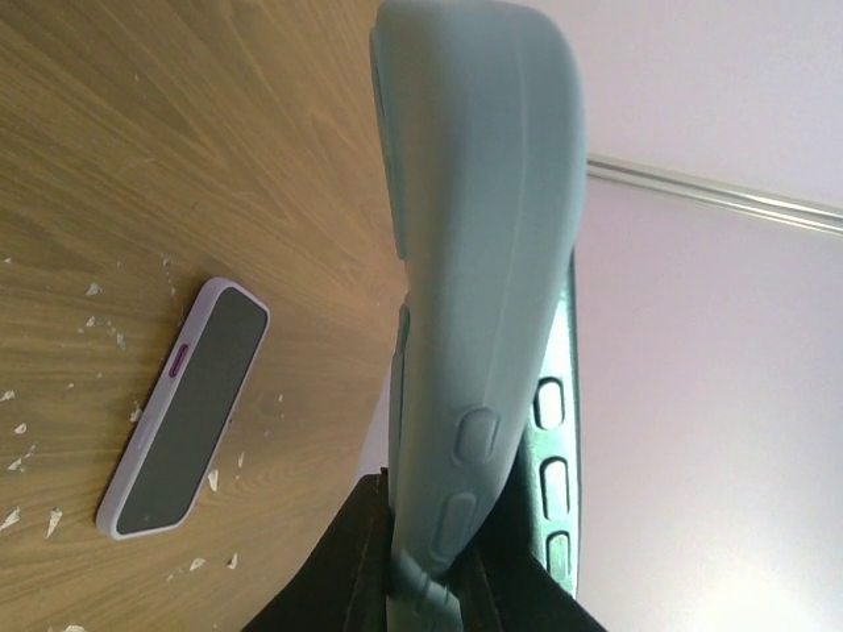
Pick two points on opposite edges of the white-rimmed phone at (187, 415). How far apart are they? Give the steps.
True span ~ 15.0 cm
Endpoints: (131, 536), (246, 290)
Span in the image = sqrt((246 - 131)**2 + (536 - 290)**2) = 272 px
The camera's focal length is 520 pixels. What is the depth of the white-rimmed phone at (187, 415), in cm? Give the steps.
Depth = focal length * true span / span in the image = 520 * 15.0 / 272 = 28.7 cm
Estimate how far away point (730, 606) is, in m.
0.708
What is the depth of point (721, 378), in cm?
75.4
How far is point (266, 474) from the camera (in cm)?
46.1
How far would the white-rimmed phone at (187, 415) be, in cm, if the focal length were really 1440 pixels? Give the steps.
Depth = focal length * true span / span in the image = 1440 * 15.0 / 272 = 79.4 cm
